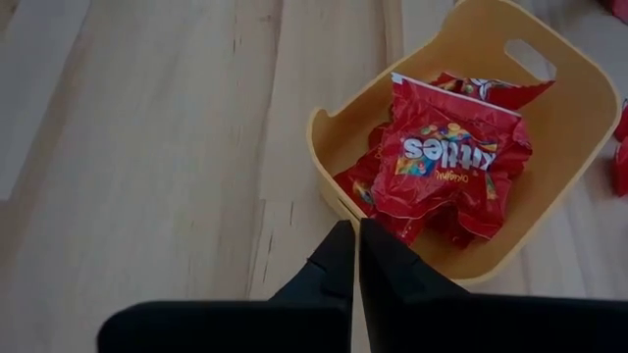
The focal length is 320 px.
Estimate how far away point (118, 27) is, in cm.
22.4
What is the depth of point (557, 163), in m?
0.17
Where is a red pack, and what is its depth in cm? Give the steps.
Location: (456, 151)
Edges: (383, 141), (510, 182)
Apparent size = sqrt((510 - 383)**2 + (182 - 141)**2) = 133 px
Real size ~ 6.6 cm
Distance from the camera = focal length * real size / apparent size = 320 * 6.6 / 133 = 15.9 cm
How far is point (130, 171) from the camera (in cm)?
18.9
